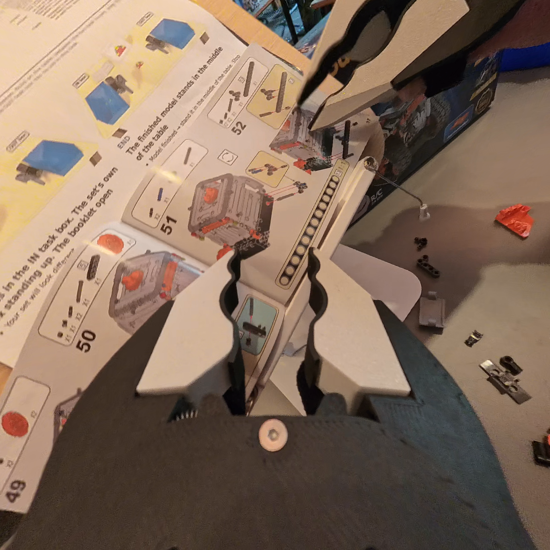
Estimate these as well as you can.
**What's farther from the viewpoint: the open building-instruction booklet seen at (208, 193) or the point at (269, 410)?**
The point at (269, 410)

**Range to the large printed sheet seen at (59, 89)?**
15.9 cm

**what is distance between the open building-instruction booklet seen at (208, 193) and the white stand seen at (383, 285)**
25.2 cm

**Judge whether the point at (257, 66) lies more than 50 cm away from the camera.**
Nope

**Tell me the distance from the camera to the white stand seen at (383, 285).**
30.9 cm

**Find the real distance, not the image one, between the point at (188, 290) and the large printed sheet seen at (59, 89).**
18.5 cm

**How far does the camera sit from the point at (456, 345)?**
24.7 cm

